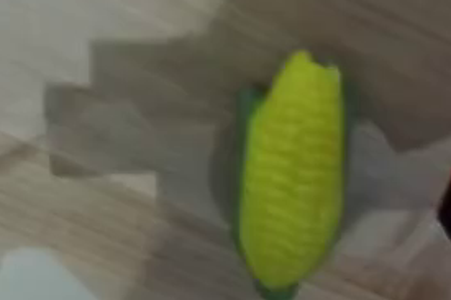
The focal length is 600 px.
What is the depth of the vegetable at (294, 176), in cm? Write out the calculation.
Real span ≈ 3.0 cm
Edge pixels: (242, 174), (343, 179)
Apparent span = √((343 - 242)² + (179 - 174)²) = 101 px
Depth = focal length · real span / apparent span = 600 · 3.0 / 101 = 17.8 cm
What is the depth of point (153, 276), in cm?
23.7
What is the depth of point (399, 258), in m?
0.234
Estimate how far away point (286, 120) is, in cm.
16.6
